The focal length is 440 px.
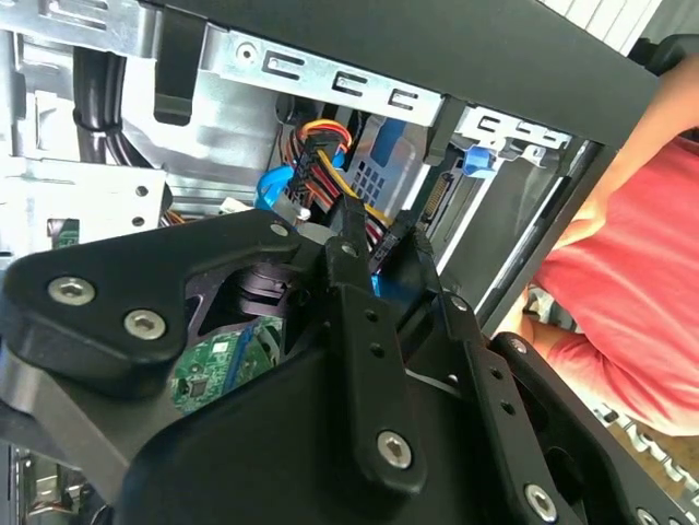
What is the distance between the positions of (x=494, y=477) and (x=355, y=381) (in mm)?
27

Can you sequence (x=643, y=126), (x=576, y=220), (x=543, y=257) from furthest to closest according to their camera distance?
(x=643, y=126), (x=576, y=220), (x=543, y=257)

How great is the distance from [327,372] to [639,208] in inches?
29.81

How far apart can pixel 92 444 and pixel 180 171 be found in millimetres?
264

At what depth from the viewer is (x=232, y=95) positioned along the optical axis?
284 mm

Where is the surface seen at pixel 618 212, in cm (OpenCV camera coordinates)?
(43.7, -7.7, 69.1)

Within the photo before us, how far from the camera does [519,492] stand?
64 millimetres

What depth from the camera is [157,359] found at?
0.209ft

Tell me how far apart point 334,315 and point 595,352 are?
2.796 ft

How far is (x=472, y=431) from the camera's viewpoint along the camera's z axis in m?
0.080

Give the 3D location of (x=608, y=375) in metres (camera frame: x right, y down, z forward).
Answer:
(0.472, 0.208, 0.774)

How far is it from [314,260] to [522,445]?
0.064 metres

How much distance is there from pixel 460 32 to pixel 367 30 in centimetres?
3.4

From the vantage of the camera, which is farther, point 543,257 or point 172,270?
point 543,257

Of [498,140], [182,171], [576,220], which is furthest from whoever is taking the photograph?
[576,220]

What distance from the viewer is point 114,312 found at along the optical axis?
2.62 inches

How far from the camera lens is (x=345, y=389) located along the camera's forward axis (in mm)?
71

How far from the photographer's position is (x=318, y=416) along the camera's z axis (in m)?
0.071

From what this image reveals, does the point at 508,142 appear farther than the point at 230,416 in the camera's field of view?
Yes

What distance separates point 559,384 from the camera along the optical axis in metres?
0.109

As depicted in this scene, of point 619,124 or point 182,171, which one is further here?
point 182,171

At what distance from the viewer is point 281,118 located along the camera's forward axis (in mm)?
275

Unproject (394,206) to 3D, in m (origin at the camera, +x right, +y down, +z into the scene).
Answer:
(0.023, -0.027, 0.214)
